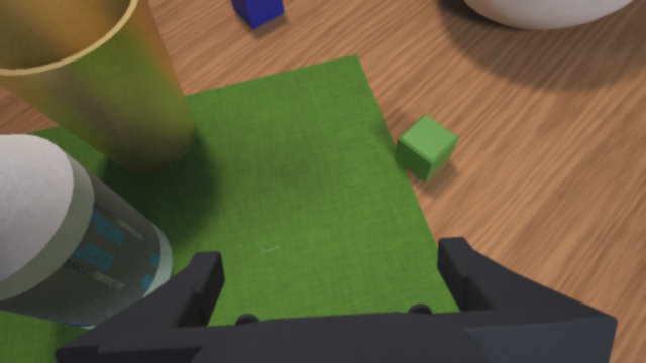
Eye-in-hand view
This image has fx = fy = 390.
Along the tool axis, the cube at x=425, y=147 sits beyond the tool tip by 4 in.
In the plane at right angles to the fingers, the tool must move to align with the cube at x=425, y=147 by 2 in right and 1 in up.
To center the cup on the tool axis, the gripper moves 4 in left and 2 in up.
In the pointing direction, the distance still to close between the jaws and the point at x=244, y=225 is 4 in.
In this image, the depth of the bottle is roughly 6 in.
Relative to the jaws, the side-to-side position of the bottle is 4 in left.
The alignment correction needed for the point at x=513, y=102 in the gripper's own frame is 5 in right and 1 in up.
